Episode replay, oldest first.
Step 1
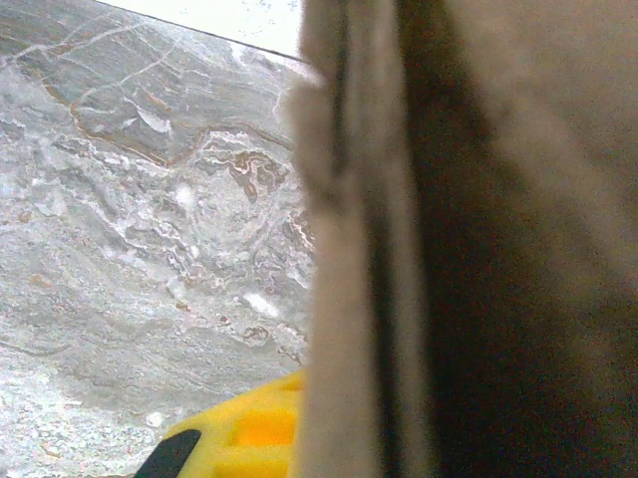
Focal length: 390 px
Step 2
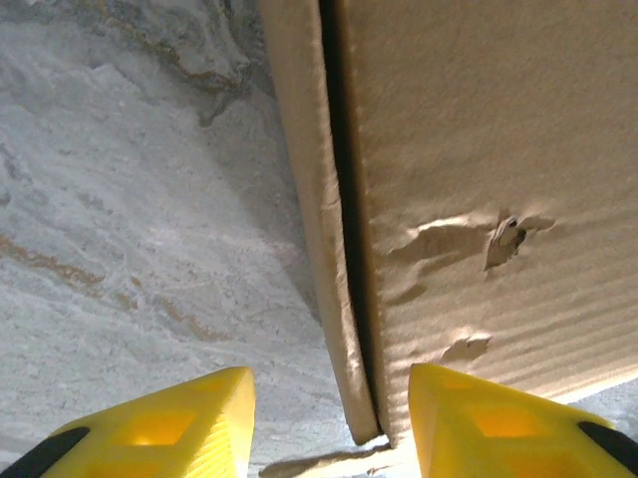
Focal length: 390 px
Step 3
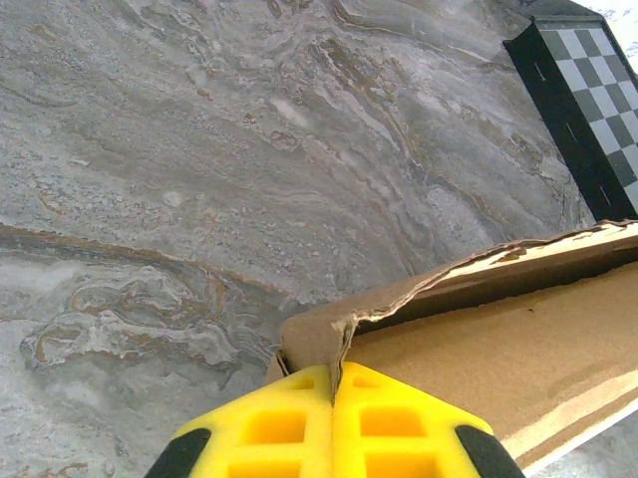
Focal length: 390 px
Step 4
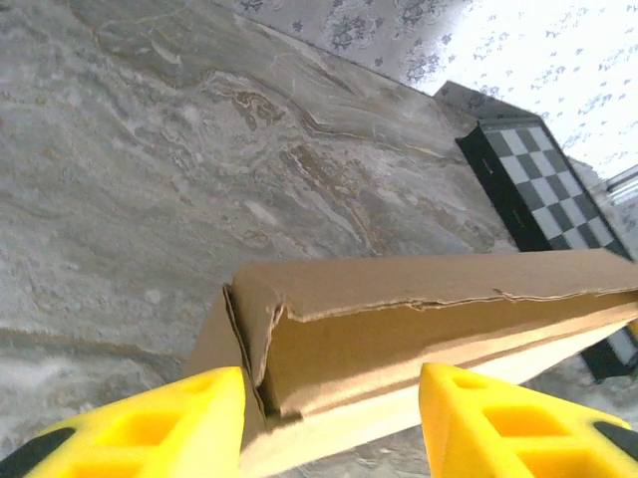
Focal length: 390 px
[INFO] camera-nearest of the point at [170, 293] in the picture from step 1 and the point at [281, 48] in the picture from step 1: the point at [170, 293] in the picture from step 1
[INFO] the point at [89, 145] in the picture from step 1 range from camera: 30.4 cm
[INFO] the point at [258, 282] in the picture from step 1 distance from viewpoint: 33.5 cm
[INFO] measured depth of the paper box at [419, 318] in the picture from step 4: 15.7 cm
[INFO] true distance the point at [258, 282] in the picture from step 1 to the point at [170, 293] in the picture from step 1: 7.1 cm
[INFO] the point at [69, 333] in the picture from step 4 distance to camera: 23.8 cm
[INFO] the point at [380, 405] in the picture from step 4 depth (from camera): 14.5 cm
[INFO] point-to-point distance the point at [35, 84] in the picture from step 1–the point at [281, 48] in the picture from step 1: 21.5 cm
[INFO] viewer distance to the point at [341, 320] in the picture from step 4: 14.6 cm
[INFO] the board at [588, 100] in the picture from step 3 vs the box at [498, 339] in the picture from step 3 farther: the board
